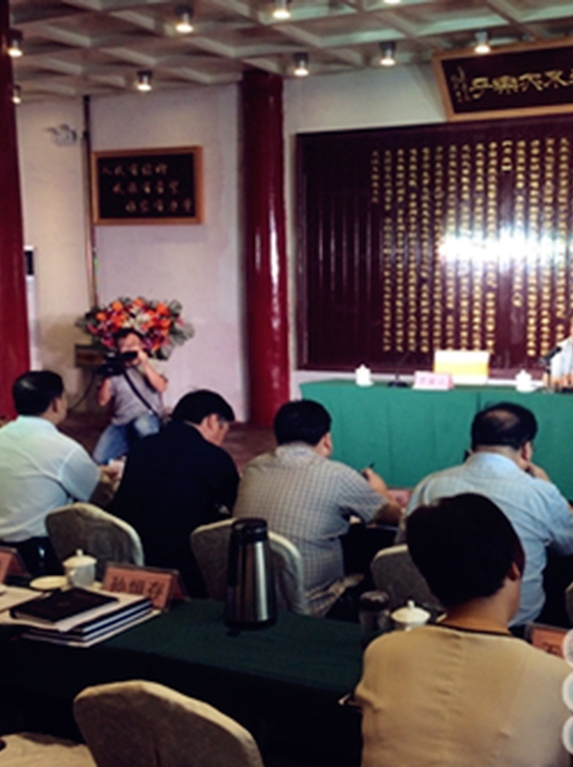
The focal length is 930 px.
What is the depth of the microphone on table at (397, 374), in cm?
543.4
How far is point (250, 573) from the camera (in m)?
2.10
